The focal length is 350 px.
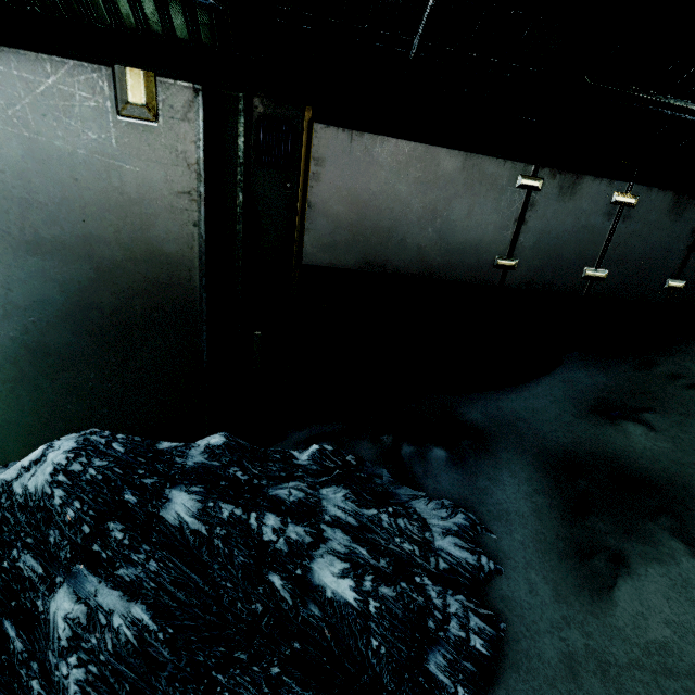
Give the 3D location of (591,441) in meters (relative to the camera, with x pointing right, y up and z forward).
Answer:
(1.21, -0.46, 1.72)

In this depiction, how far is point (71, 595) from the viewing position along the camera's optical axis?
2.85ft

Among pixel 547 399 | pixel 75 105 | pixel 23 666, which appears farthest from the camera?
pixel 547 399

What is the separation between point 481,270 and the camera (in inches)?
69.6

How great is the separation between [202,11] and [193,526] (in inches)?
62.3

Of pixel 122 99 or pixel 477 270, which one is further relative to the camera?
pixel 477 270

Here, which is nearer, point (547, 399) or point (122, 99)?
point (122, 99)

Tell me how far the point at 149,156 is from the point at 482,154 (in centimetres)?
140

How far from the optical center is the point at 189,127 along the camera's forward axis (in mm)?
1359

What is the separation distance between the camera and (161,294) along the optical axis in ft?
5.22

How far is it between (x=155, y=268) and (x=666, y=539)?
2272 mm

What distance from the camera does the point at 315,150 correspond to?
4.76 ft

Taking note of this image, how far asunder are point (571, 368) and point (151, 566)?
2.36m

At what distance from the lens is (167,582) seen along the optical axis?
0.94m

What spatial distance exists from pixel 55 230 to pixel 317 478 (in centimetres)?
148

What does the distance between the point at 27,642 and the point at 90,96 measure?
5.64 feet

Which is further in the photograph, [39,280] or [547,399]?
[547,399]

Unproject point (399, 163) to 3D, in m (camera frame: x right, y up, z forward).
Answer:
(0.23, 0.80, 1.52)

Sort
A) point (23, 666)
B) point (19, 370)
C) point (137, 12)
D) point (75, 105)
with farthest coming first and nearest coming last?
point (19, 370) → point (75, 105) → point (137, 12) → point (23, 666)

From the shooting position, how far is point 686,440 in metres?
1.61

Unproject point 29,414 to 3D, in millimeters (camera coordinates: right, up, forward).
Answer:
(-1576, -331, 1724)

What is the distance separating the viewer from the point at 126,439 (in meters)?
1.11

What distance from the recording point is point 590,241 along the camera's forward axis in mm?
1790
